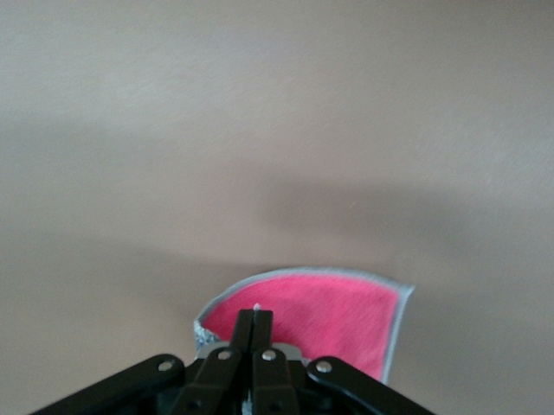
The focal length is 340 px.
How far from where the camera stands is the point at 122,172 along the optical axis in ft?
0.728

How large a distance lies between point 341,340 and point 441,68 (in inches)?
7.22

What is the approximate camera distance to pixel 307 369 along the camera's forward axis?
4.35 inches

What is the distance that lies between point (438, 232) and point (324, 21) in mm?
151

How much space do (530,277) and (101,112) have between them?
0.991 ft

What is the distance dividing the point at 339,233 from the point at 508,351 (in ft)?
0.476

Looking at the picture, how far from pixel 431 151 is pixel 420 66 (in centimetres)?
5.3

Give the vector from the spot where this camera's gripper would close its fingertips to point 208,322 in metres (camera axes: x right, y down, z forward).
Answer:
(-0.037, 0.017, 0.061)

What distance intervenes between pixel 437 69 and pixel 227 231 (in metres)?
0.167

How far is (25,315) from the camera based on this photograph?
0.796 ft

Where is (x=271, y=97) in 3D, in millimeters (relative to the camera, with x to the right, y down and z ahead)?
(-5, -70, 209)

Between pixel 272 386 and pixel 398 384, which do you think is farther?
pixel 398 384

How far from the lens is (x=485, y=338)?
22.9 cm

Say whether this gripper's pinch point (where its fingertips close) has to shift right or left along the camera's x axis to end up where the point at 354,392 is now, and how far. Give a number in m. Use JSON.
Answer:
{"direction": "right", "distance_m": 0.033}

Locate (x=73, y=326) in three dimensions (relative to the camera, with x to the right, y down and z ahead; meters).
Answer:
(-0.151, 0.086, 0.243)

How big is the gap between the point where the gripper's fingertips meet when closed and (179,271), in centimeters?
9.1

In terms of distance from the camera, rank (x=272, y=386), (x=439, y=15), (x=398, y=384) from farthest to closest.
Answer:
(x=398, y=384) → (x=439, y=15) → (x=272, y=386)

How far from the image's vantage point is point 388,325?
22.4 cm

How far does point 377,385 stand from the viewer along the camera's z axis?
10.0 cm

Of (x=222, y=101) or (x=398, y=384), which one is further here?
(x=398, y=384)

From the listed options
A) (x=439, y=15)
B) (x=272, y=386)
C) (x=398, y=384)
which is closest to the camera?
(x=272, y=386)

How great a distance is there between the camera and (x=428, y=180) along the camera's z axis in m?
0.214

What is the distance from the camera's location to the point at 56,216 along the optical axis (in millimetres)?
229

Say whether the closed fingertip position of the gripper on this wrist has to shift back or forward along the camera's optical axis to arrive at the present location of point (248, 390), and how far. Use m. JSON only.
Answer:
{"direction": "back", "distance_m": 0.039}

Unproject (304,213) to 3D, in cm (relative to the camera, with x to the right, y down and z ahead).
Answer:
(1.6, 0.3, 22.1)

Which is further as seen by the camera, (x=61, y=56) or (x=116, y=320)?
(x=116, y=320)

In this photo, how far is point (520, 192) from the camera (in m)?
0.212
